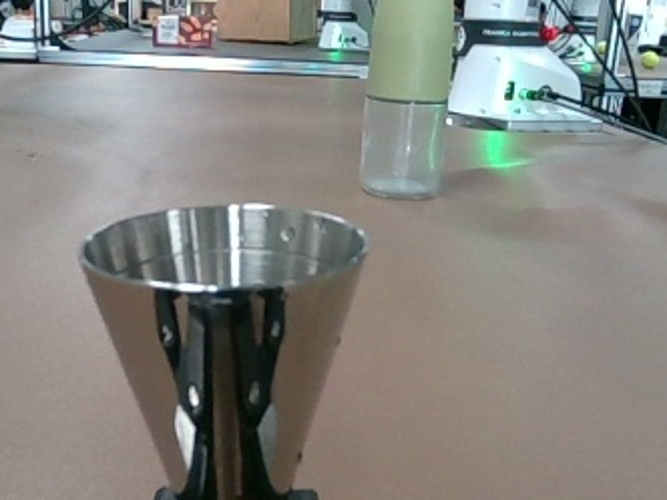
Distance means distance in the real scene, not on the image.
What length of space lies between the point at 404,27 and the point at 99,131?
0.441 meters

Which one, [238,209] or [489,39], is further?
[489,39]

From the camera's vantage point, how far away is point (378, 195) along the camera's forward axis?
68.3 centimetres

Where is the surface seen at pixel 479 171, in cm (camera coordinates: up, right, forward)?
(8.1, 14.9, 81.3)

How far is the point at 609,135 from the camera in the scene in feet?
3.708

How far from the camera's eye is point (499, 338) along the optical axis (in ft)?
1.301

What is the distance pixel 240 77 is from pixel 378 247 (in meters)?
1.297

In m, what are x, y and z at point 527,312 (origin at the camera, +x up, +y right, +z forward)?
(-0.034, 0.106, 0.434)

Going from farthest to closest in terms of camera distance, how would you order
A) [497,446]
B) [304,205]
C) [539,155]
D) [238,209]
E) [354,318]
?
[539,155], [304,205], [354,318], [497,446], [238,209]

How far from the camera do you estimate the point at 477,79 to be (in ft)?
3.760

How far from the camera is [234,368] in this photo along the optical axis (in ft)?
0.348

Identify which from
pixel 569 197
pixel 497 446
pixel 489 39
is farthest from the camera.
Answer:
pixel 489 39

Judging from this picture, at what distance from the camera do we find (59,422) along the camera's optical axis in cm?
28.7

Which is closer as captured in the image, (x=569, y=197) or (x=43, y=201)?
(x=43, y=201)

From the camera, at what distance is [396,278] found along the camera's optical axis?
477 mm

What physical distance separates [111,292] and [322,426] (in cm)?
20.5

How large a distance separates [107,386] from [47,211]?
0.291 metres

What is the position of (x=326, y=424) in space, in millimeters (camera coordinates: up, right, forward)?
(-68, -3, 302)

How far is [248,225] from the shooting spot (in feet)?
0.447

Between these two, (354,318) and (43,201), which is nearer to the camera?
(354,318)

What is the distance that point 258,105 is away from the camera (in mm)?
1273

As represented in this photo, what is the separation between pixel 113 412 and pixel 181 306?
0.704 ft

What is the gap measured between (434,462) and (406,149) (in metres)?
0.419
